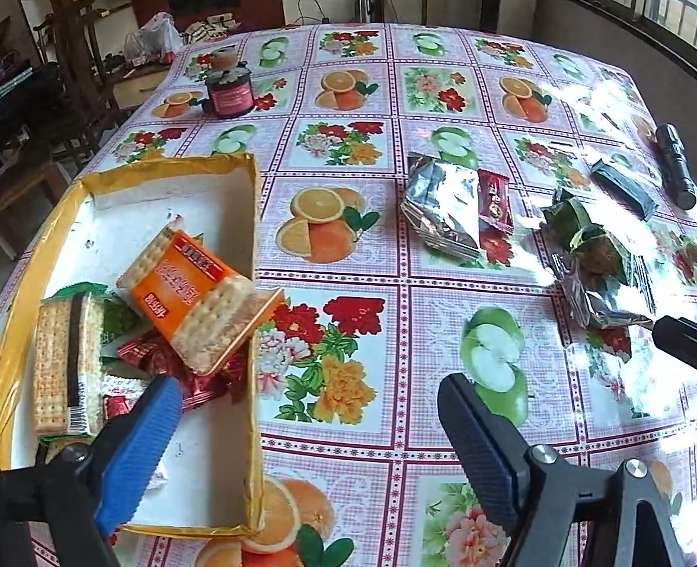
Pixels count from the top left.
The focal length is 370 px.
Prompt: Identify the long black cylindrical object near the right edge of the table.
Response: It looks like a black flashlight.

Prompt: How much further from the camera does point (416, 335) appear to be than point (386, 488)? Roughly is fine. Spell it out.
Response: Six centimetres.

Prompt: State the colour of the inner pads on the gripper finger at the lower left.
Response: The inner pad on that gripper finger is blue.

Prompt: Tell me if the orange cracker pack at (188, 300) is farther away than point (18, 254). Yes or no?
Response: No.

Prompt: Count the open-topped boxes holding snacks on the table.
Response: There is one open-topped box holding snacks.

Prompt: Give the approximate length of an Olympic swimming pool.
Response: 50 metres

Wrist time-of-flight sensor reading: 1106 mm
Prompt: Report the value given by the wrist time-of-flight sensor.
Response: 1106 mm

